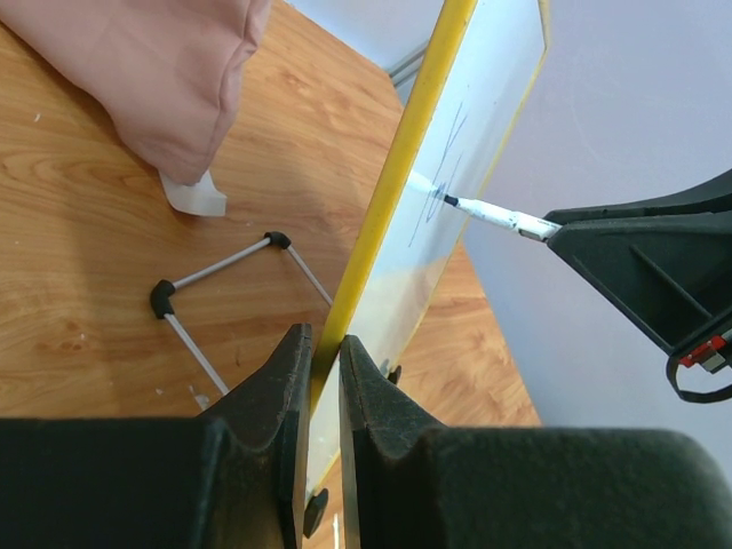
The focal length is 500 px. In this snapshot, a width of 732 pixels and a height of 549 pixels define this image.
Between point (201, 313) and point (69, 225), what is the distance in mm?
94

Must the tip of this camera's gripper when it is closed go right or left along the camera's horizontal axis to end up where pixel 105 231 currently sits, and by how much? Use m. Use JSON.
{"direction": "left", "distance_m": 0.140}

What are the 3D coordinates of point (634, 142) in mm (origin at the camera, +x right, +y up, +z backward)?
(412, 204, -793)

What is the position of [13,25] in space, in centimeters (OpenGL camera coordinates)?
(-20.6, 14.5, -27.1)

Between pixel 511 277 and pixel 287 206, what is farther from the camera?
pixel 511 277

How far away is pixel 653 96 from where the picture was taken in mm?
781

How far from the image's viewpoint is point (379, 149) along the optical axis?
0.71 meters

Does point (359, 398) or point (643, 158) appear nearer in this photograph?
point (359, 398)

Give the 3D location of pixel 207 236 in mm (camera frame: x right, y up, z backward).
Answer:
(-114, 27, -347)

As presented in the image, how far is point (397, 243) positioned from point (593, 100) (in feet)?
2.65

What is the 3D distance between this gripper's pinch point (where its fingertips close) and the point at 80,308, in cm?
16.8

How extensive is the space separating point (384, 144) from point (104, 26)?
489mm

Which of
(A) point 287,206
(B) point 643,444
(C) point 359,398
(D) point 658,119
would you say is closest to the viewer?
(B) point 643,444

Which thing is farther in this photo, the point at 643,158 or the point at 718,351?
the point at 643,158

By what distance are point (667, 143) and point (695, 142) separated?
3.5 centimetres

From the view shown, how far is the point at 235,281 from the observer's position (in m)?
0.35

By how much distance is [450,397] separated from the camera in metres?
0.56

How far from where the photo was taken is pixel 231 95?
0.991 feet

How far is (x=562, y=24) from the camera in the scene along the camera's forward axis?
842mm

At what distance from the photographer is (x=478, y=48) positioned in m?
0.13

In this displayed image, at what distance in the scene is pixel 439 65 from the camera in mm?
111

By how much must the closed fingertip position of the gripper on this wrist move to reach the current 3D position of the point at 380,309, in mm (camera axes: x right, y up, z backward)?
(17, 8, -21)

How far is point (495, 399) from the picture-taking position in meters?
0.68

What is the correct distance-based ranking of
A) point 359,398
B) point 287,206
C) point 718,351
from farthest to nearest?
point 287,206 > point 718,351 > point 359,398

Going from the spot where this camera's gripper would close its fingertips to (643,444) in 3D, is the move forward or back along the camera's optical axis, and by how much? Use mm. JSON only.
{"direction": "back", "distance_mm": 113}

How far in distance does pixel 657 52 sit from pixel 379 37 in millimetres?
429

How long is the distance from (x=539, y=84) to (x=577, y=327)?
1.352 ft
